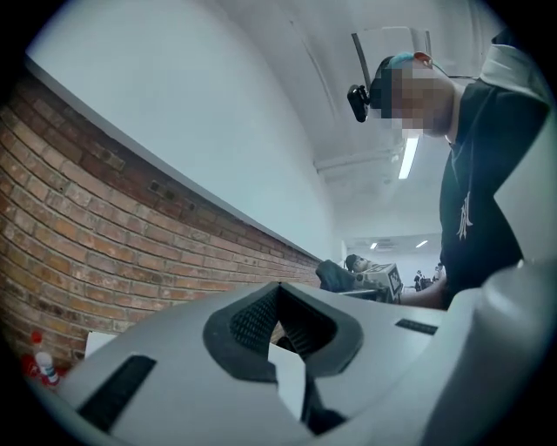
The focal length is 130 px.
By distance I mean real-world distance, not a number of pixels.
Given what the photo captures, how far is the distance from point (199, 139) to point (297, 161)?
1.144 meters

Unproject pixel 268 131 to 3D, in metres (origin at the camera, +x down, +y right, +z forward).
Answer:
(-0.700, -0.078, 0.921)

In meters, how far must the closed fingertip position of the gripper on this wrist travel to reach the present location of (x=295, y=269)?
1.539

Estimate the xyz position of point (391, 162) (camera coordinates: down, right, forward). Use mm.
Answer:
(-1125, 2189, 1956)

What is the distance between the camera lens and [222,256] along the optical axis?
0.696 metres

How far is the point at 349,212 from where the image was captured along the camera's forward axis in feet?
10.420

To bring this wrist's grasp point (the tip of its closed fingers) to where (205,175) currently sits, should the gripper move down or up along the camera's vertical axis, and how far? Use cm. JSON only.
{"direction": "up", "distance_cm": 24.0}

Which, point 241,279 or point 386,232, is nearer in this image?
point 241,279

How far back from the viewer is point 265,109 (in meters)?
0.885

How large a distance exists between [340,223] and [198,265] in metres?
3.373

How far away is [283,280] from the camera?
127.0cm

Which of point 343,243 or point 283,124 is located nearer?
point 283,124

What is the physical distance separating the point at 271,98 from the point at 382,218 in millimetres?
3339

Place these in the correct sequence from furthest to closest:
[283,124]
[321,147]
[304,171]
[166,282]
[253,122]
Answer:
1. [321,147]
2. [304,171]
3. [283,124]
4. [253,122]
5. [166,282]

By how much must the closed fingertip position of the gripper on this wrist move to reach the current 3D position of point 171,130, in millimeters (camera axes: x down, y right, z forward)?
(-385, -399, 235)

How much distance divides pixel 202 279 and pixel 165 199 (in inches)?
16.28

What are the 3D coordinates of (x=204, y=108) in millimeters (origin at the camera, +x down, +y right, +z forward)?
(-514, -340, 443)

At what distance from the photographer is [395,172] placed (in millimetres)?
2145

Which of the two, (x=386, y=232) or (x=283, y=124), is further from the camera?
(x=386, y=232)

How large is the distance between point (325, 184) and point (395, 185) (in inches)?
69.26

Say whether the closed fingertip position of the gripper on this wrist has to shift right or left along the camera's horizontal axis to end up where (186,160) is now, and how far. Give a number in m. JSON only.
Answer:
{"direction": "left", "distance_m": 0.355}

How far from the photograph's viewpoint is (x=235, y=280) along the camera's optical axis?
0.758m

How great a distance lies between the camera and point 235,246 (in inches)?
31.07

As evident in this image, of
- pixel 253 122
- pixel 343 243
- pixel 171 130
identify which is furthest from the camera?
pixel 343 243

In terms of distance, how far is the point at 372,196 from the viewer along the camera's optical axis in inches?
114.02

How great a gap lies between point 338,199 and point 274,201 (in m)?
2.936

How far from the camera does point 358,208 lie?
307.2 centimetres
